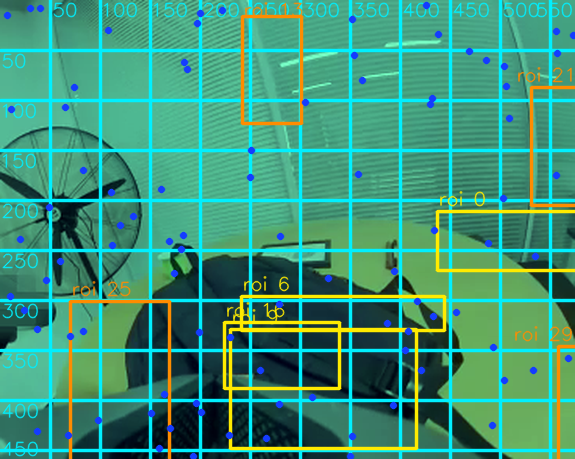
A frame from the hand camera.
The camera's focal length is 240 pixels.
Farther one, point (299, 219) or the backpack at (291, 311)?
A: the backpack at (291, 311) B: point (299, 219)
B

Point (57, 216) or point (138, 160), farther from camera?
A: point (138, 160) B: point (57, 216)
A

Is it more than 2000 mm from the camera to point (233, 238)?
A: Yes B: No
B

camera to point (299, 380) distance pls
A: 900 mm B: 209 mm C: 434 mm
B

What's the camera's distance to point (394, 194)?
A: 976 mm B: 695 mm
A

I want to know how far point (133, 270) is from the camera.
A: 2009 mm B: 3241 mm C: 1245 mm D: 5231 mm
C

